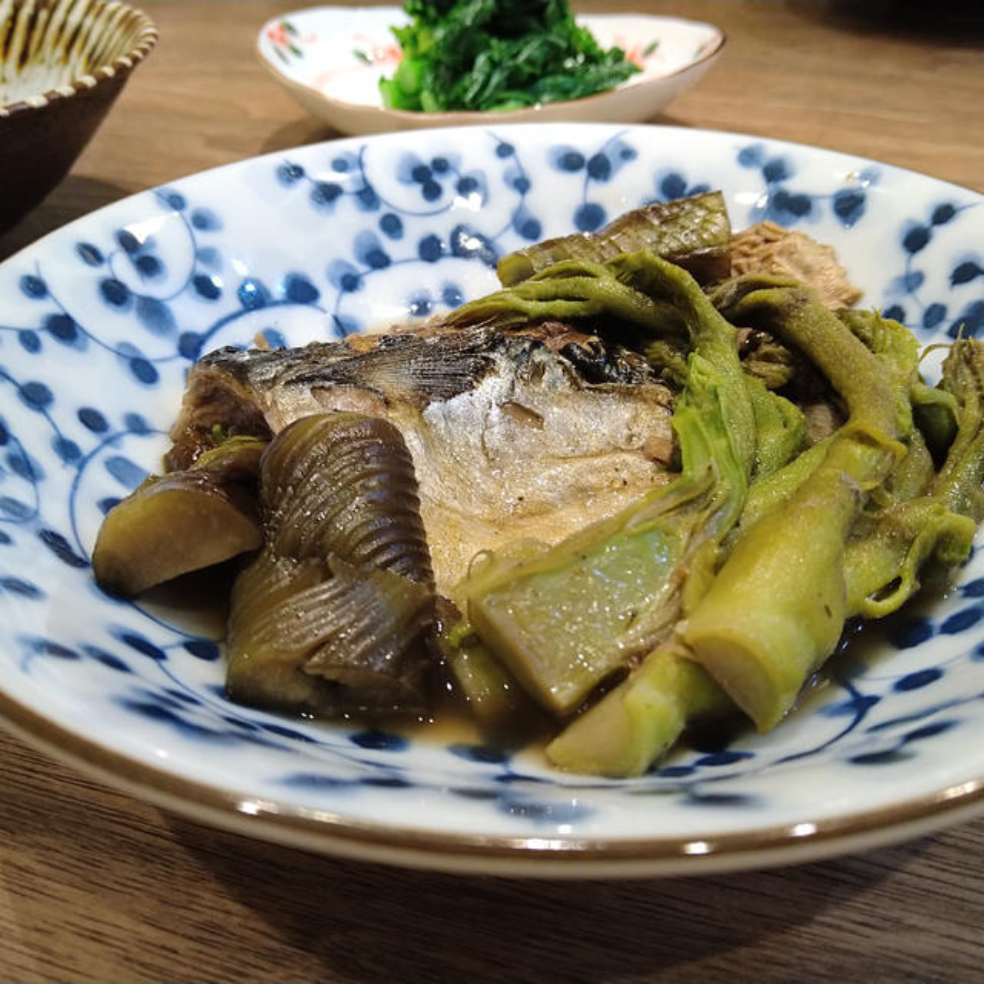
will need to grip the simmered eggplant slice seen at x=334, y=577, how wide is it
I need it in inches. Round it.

Roughly 1 in.

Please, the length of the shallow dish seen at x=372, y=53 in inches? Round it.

Roughly 6 in.

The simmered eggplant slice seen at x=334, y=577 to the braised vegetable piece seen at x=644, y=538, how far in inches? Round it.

Roughly 2 in.

